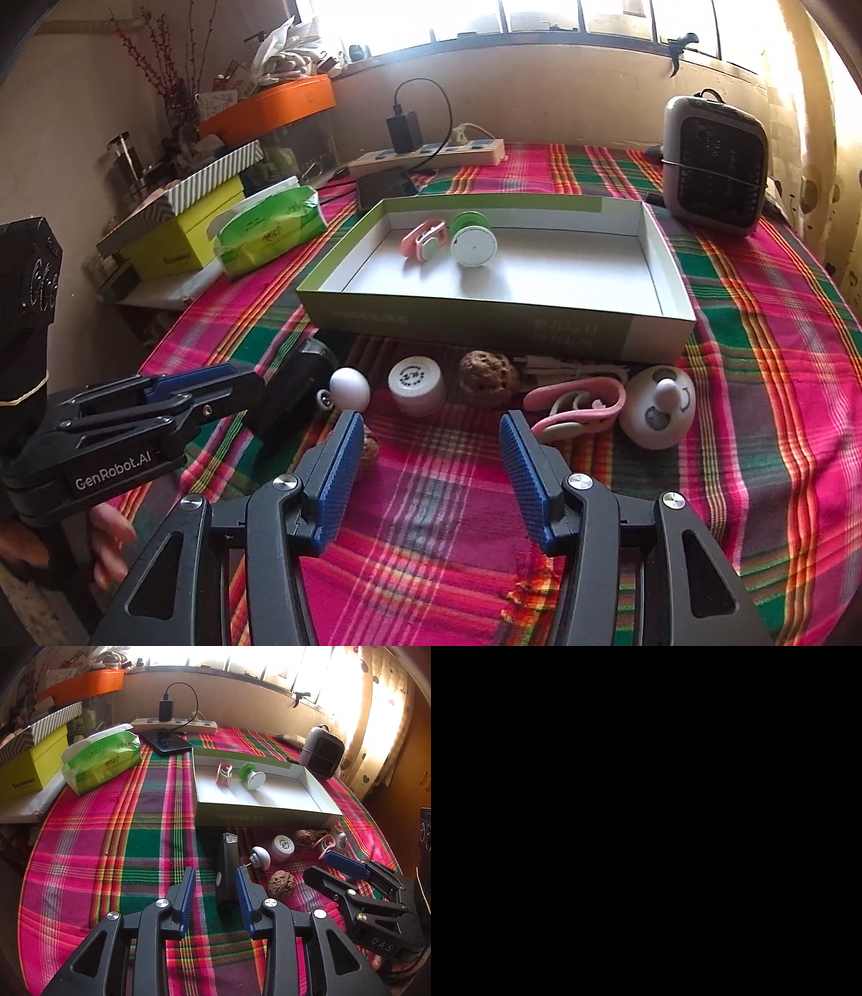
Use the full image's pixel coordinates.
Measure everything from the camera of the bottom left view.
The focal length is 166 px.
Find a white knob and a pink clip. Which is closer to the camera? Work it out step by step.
White knob: at (260, 857), depth: about 15.3 cm
Pink clip: at (225, 774), depth: about 25.4 cm
Compare the depths: 15.3 < 25.4
Closer: white knob
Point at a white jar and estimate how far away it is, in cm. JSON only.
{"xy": [281, 847], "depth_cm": 17.0}
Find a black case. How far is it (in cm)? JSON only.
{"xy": [227, 861], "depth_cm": 13.9}
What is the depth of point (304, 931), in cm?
6.1
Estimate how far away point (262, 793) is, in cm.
25.8
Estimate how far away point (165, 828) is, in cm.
18.1
